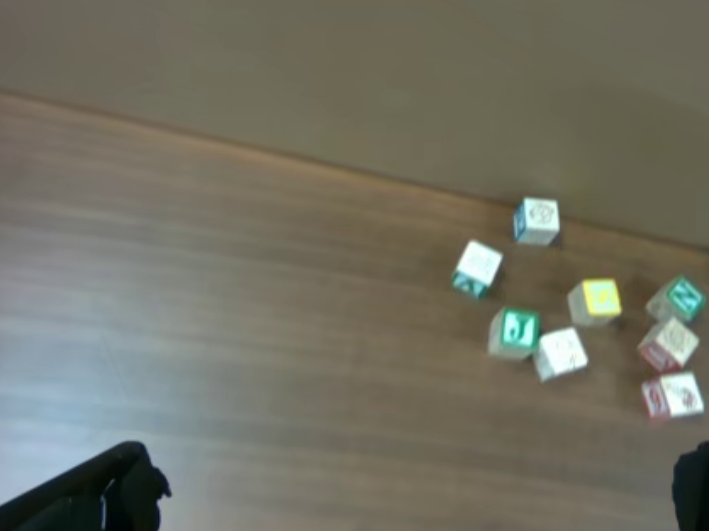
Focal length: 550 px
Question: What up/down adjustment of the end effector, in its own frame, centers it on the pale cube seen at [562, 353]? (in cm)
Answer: down 17.0 centimetres

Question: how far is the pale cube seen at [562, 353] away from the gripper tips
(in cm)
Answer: 35.0 centimetres

